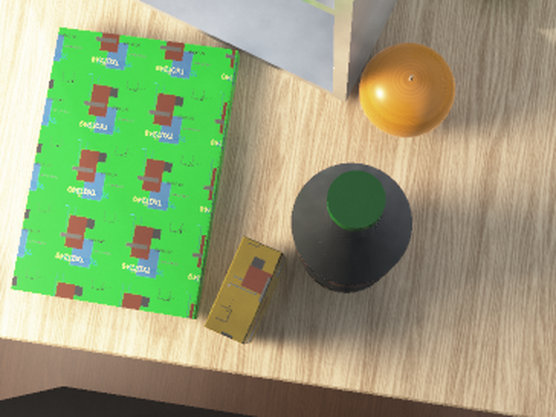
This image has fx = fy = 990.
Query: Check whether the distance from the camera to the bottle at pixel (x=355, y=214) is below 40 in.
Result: Yep
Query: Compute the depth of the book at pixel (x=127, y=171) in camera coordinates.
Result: 31.6 in
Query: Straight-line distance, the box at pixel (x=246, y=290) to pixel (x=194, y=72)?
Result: 7.8 in
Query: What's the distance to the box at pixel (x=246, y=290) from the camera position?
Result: 28.5 in
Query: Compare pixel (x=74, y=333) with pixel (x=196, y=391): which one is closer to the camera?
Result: Pixel (x=74, y=333)
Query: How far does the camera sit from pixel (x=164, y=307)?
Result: 31.0 in
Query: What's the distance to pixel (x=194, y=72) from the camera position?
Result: 31.9 in
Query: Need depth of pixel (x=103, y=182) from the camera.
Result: 31.6 in
